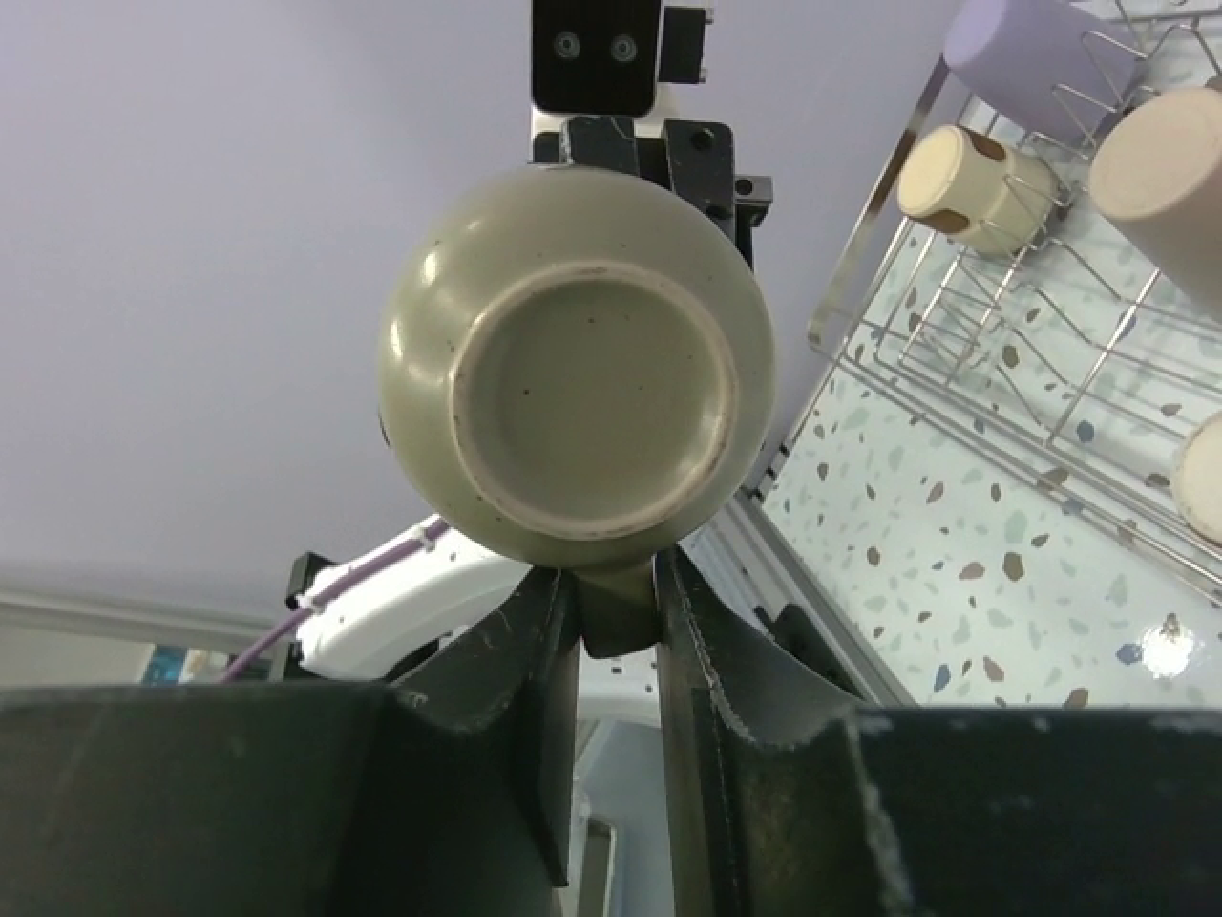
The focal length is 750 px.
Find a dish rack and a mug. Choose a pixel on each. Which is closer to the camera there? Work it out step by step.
Dish rack: at (1054, 358), depth: about 53.1 cm
Mug: at (579, 362), depth: about 11.1 cm
Depths: 11.1 < 53.1
Closer: mug
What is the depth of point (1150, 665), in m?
0.428
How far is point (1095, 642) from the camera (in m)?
0.459
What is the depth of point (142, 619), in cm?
74.2
